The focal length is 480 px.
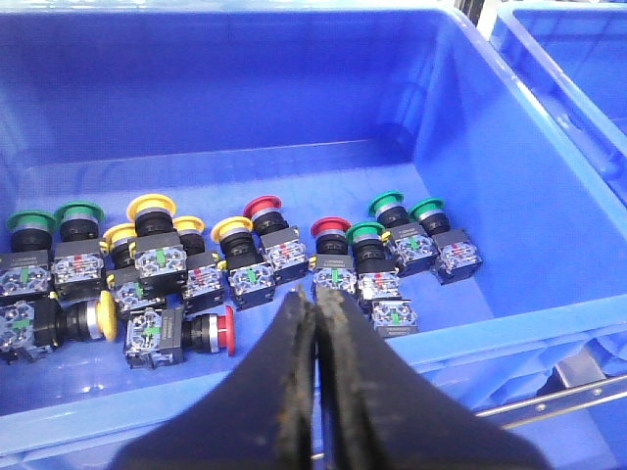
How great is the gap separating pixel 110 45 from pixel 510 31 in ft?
1.142

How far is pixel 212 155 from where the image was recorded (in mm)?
506

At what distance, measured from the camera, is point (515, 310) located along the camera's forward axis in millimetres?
403

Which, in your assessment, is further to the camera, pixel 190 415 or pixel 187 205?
pixel 187 205

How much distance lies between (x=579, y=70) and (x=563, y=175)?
29.2 cm

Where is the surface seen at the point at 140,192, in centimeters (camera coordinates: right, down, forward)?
(-16.6, -2.2, 46.5)

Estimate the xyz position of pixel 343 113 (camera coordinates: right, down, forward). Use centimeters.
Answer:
(3.1, -10.9, 51.5)

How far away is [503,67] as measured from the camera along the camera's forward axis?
0.395m

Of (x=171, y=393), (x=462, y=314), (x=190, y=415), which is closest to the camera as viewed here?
(x=190, y=415)

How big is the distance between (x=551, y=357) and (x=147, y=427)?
0.231 meters

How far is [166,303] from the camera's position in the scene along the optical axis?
372 millimetres

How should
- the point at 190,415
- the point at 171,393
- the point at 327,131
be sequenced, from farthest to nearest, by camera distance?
the point at 327,131 → the point at 171,393 → the point at 190,415

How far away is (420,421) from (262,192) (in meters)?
0.433

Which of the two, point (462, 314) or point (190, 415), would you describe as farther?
point (462, 314)

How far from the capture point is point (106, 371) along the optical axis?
355 millimetres

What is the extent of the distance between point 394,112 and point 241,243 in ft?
0.778

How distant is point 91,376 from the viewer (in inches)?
13.85

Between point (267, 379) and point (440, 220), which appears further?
point (440, 220)

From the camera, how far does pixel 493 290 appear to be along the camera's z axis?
0.427 metres

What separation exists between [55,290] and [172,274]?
92 millimetres

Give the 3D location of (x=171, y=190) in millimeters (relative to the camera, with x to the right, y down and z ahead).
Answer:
(-139, -24, 472)

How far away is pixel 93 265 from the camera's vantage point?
37.8 centimetres

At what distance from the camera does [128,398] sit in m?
0.199
